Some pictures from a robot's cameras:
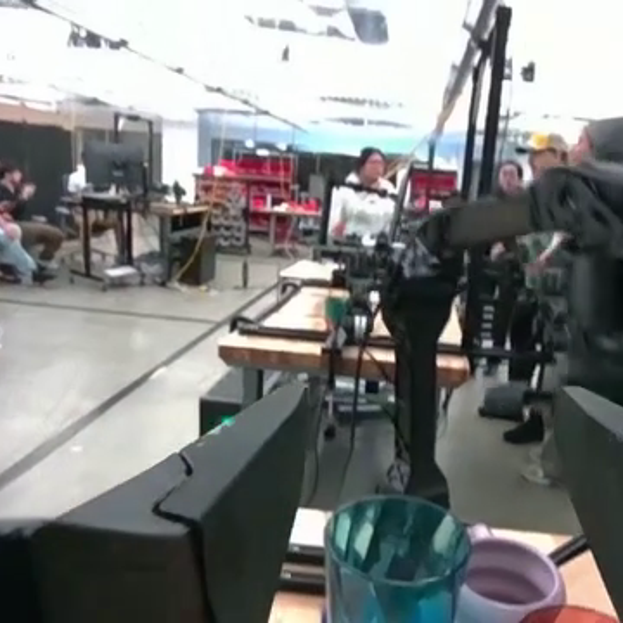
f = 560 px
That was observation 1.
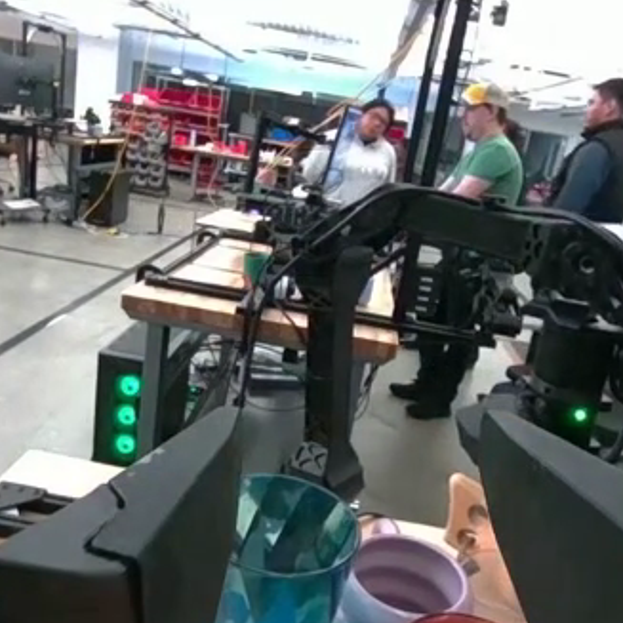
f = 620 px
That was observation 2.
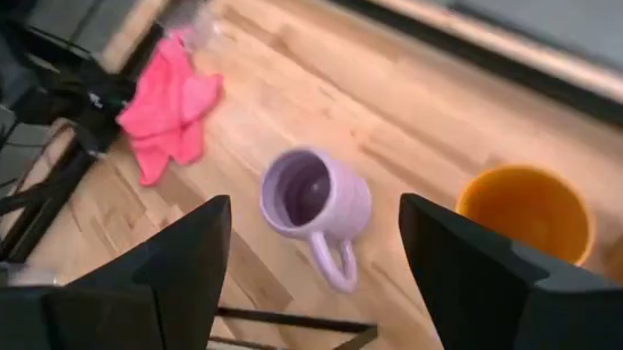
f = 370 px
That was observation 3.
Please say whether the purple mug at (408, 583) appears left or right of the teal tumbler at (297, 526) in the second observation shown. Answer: right
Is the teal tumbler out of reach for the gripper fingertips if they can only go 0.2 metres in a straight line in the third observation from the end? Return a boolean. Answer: true
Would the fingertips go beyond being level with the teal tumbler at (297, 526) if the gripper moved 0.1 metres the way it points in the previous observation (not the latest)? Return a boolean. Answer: false
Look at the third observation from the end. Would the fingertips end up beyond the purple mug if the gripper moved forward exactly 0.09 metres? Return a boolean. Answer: false
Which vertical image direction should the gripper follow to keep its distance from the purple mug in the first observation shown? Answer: up
